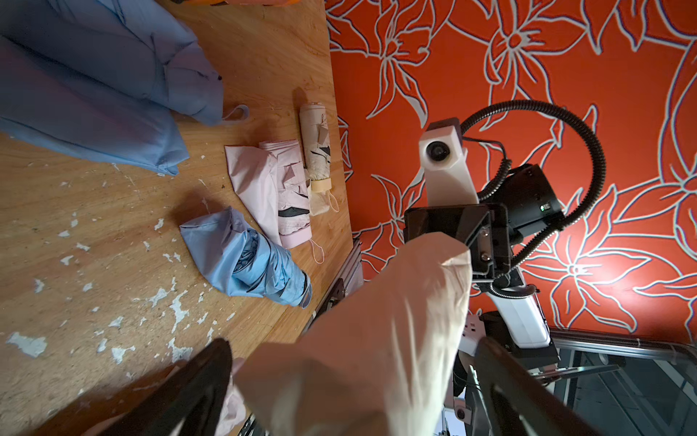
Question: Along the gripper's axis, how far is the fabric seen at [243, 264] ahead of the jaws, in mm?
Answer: roughly 157 millimeters

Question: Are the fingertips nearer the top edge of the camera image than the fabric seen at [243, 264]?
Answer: no

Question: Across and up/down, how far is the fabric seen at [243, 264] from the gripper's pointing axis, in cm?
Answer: 12.3 centimeters left / 8.6 centimeters down

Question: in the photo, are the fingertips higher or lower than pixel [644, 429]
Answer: higher

